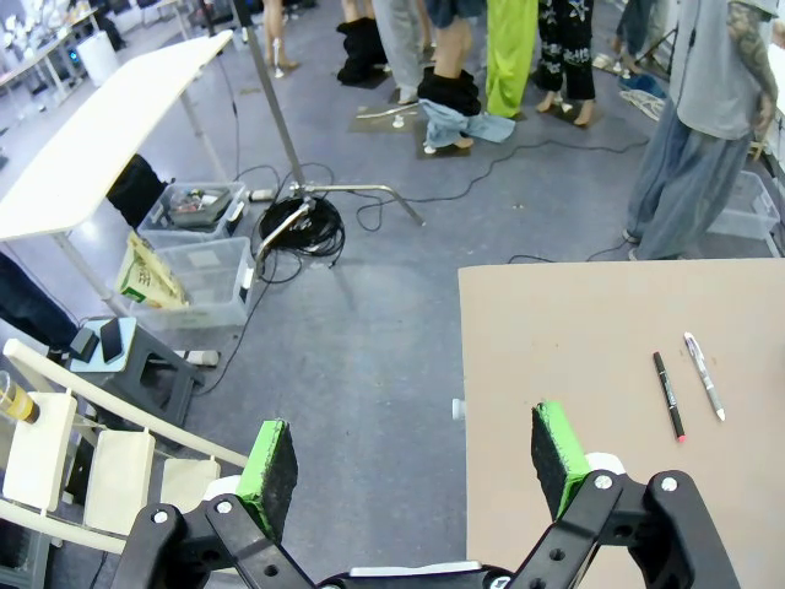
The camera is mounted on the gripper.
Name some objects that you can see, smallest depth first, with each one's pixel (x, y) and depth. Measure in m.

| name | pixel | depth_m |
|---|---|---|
| black marker | [680, 433] | 0.466 |
| silver pen | [693, 347] | 0.530 |
| white chair | [120, 471] | 1.030 |
| white table | [70, 177] | 1.090 |
| gray plastic stool | [122, 377] | 1.218 |
| clear plastic bin | [751, 211] | 1.825 |
| clear plastic bin | [216, 276] | 1.933 |
| coiled black cable | [320, 233] | 2.003 |
| black backpack | [137, 188] | 2.067 |
| clear plastic bin | [156, 228] | 2.104 |
| white bucket | [97, 55] | 3.804 |

